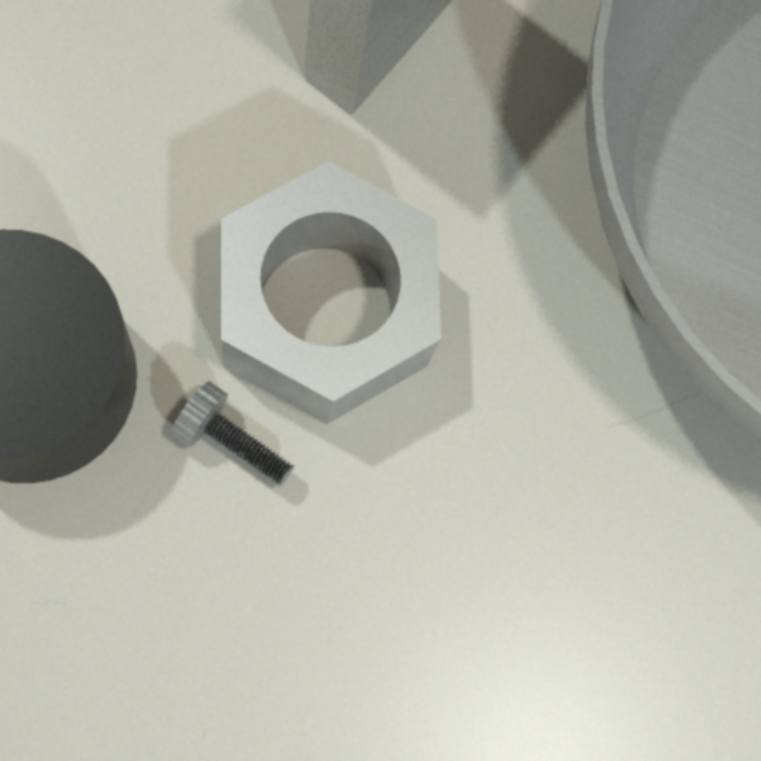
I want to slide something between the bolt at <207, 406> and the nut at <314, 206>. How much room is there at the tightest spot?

0.005 m

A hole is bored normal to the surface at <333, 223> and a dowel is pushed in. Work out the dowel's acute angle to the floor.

0°

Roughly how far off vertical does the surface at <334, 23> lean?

0°

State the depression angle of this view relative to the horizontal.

76°

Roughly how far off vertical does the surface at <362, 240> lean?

0°

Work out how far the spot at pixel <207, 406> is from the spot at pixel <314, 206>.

0.040 m

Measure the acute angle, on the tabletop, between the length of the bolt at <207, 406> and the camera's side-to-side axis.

35°

